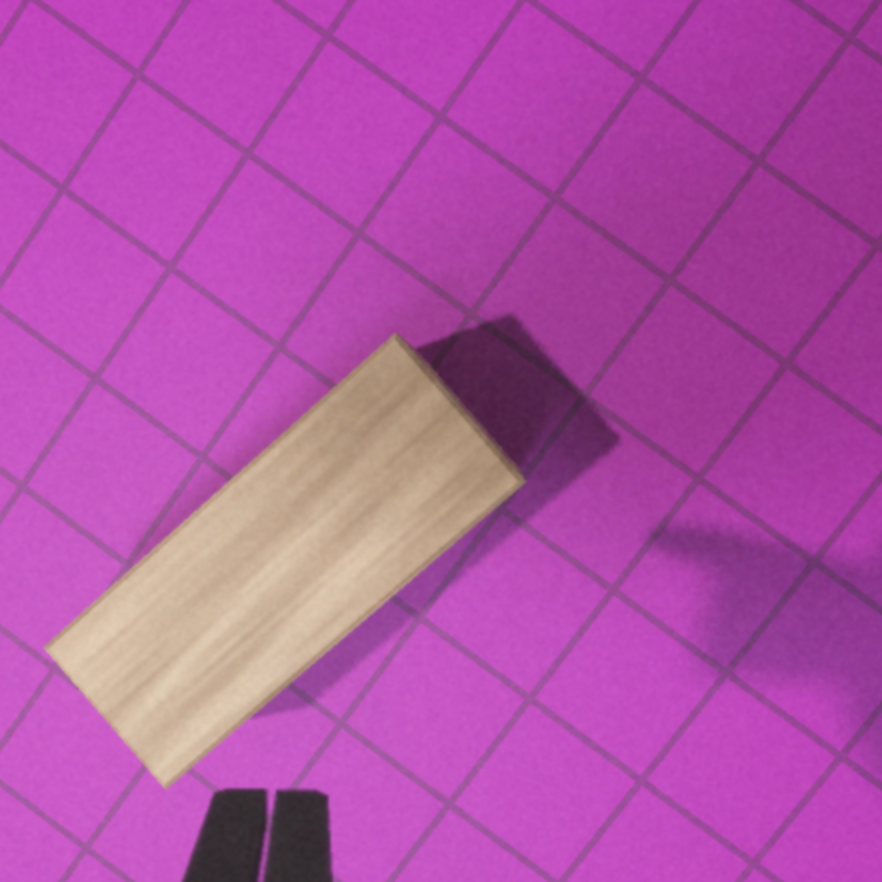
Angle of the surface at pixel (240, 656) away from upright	90°
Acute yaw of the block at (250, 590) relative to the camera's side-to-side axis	41°
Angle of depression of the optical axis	87°
